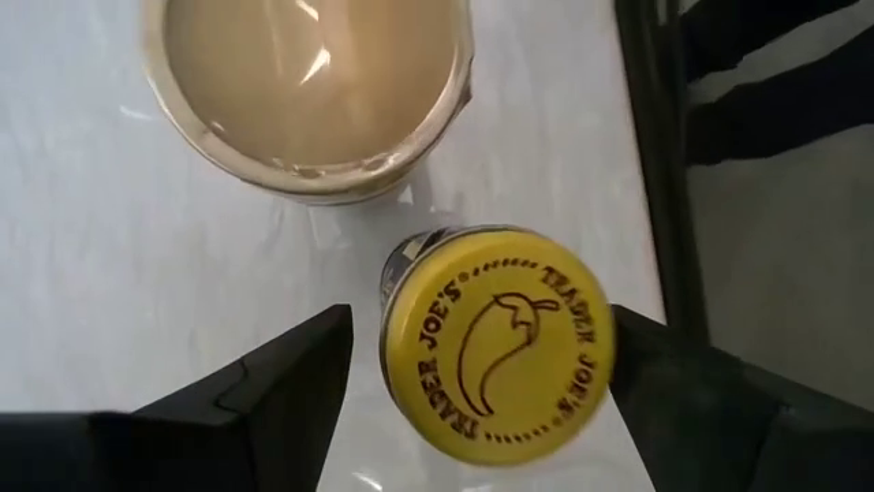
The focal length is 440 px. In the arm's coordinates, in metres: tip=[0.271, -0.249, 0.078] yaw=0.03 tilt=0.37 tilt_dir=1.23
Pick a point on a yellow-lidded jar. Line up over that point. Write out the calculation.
Yellow-lidded jar: at (496, 342)
Spot straight below the gripper: (480, 327)
Error right in the image ≈ -0.003 m
Error up in the image ≈ 0.001 m
Image right, in the arm's axes = (cos(yaw), sin(yaw)) = (cos(0.03), sin(0.03)) = (1.000, 0.030)
Image up, in the arm's axes = (-sin(yaw), cos(yaw)) = (-0.030, 1.000)
Move = error right × image right + error up × image up = -0.003 × (1.000, 0.030) + 0.001 × (-0.030, 1.000) = (-0.003, 0.001) m
Goal = tip + move = (0.271, -0.249) + (-0.003, 0.001) = (0.268, -0.248) m
Distance to move = √((-0.003)² + 0.001²) = 0.003 m
Lined up before the move (within 0.02 m)? 0.003 < 0.02, so yes
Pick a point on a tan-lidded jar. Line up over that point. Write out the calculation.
Tan-lidded jar: at (312, 96)
Spot straight below the gripper: (480, 327)
Error right in the image ≈ -0.037 m
Error up in the image ≈ 0.047 m
Image right, in the arm's axes = (cos(yaw), sin(yaw)) = (cos(0.03), sin(0.03)) = (1.000, 0.030)
Image up, in the arm's axes = (-sin(yaw), cos(yaw)) = (-0.030, 1.000)
Move = error right × image right + error up × image up = -0.037 × (1.000, 0.030) + 0.047 × (-0.030, 1.000) = (-0.038, 0.046) m
Goal = tip + move = (0.271, -0.249) + (-0.038, 0.046) = (0.233, -0.203) m
Distance to move = √((-0.038)² + 0.046²) = 0.060 m
Lined up before the move (within 0.02 m)? 0.060 ≥ 0.02, so no
